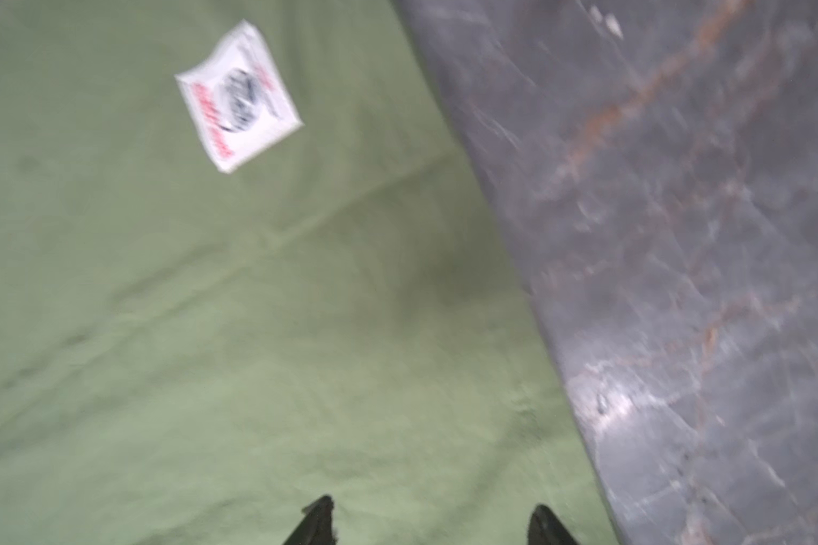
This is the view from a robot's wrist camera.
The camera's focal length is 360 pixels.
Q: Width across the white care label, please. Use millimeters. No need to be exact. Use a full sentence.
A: Width-wise, the white care label comes in at 44 mm.
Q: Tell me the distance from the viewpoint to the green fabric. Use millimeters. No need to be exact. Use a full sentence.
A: The camera sees the green fabric at a depth of 175 mm.
